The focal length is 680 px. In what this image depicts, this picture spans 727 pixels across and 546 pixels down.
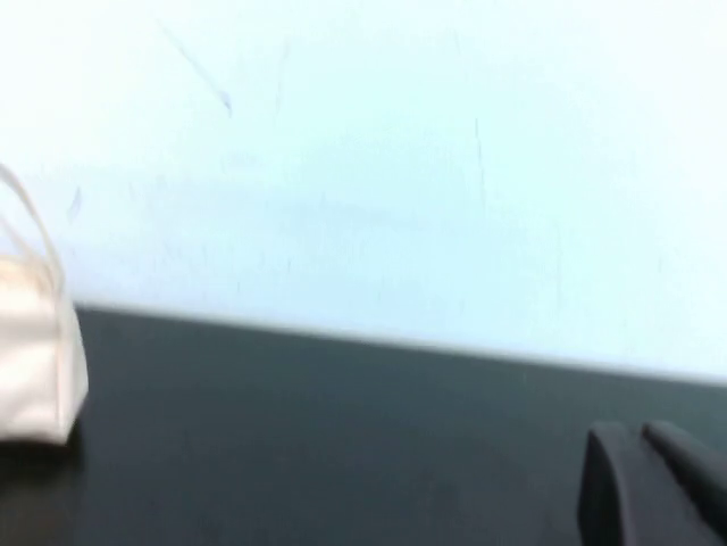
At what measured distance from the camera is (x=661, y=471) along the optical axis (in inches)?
3.73

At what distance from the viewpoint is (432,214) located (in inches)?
20.43

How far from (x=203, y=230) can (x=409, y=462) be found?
24.5cm

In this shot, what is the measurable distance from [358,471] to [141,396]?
13.5 cm

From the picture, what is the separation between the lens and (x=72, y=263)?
1.783ft

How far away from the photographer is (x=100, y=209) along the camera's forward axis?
531mm

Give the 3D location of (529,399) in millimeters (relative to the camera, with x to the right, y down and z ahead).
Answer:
(129, 88, 504)

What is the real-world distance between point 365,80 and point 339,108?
2.7 centimetres

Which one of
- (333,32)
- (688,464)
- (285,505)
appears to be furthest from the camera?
(333,32)

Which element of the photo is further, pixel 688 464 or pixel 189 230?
pixel 189 230

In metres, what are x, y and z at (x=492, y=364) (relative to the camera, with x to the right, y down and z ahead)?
(0.110, 0.067, 0.544)

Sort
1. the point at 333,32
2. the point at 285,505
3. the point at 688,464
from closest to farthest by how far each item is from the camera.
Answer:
1. the point at 688,464
2. the point at 285,505
3. the point at 333,32

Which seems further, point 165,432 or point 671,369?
point 671,369

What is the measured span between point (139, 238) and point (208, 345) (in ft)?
0.388

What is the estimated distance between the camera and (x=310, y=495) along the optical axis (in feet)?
1.175

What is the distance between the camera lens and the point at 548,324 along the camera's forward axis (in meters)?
0.551

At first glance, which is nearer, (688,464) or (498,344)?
(688,464)

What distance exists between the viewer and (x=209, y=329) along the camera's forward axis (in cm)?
49.6

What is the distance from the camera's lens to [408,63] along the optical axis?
0.480 m

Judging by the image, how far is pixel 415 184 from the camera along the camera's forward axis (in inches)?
20.13

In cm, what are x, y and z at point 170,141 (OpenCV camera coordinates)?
(-13.7, -10.4, 51.3)

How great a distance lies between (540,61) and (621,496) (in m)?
0.434

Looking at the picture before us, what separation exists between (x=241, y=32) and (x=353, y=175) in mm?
127
